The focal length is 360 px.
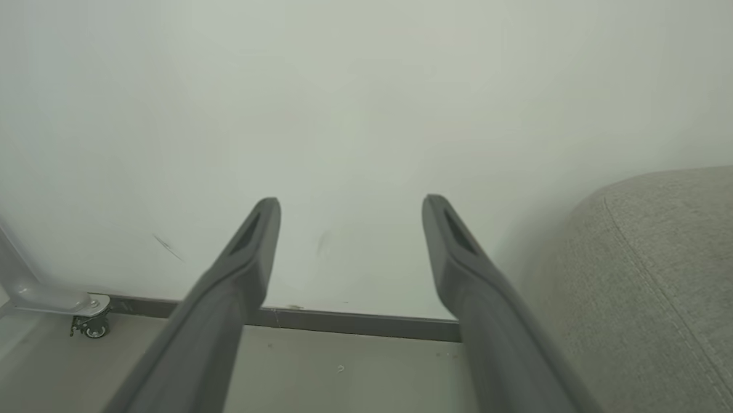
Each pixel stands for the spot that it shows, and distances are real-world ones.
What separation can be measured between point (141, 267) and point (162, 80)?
35.7 centimetres

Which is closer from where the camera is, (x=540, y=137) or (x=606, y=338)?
(x=606, y=338)

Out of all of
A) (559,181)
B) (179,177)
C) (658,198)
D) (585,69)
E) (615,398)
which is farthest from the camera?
(179,177)

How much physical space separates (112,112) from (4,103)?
0.179m

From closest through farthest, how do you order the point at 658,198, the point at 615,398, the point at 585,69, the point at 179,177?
the point at 615,398 → the point at 658,198 → the point at 585,69 → the point at 179,177

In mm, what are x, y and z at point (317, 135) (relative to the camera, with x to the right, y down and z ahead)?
(-57, -82, 414)

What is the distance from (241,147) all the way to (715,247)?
43.1 cm

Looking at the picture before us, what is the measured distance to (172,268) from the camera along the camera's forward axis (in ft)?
1.919

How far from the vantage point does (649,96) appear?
34.9cm

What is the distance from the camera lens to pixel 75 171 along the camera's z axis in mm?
489

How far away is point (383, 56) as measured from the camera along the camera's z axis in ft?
1.167

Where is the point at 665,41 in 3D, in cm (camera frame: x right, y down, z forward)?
(25.7, -14.3, 32.2)

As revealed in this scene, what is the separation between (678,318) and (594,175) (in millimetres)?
220

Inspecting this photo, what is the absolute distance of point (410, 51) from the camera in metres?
0.351

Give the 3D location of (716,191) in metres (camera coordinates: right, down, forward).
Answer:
(0.253, -0.011, 0.276)

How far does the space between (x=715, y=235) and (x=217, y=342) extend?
301 mm

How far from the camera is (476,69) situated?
354mm

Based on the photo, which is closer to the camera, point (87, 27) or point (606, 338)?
point (606, 338)

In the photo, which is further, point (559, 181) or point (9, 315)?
point (9, 315)

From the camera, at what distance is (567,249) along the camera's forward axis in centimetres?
32.9

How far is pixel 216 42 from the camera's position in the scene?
364 mm

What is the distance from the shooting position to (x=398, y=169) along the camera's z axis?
1.402ft

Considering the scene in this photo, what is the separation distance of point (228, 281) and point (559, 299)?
1.035 feet
